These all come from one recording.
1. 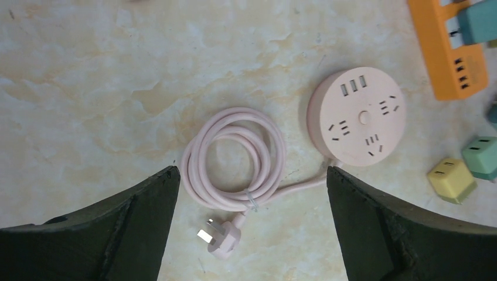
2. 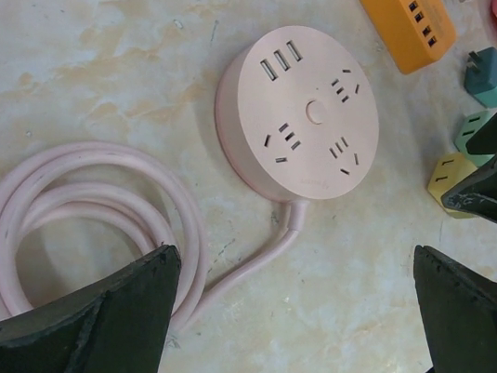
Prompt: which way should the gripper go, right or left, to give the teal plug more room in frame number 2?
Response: Left

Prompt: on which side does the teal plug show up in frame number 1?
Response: Right

